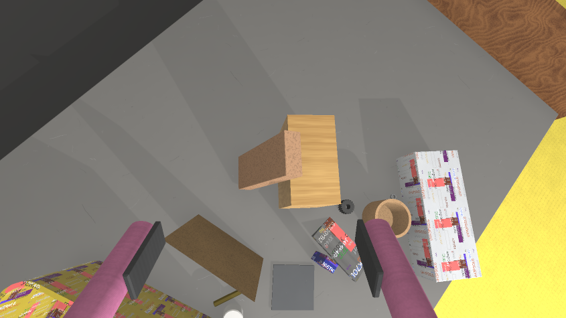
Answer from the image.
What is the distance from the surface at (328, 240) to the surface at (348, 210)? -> Approx. 2.5 inches
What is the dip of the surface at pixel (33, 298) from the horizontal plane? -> Approx. 90 deg
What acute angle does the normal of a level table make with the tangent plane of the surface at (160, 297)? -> Approx. 0 deg
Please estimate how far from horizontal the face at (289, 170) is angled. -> Approx. 19 deg
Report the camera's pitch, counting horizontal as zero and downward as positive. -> Approx. 76 deg
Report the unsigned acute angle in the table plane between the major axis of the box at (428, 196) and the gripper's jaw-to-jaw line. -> Approx. 86 deg
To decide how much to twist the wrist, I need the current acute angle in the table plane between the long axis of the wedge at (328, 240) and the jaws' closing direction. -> Approx. 47 deg
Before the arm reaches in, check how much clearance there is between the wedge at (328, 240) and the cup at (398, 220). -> Approx. 1.3 inches
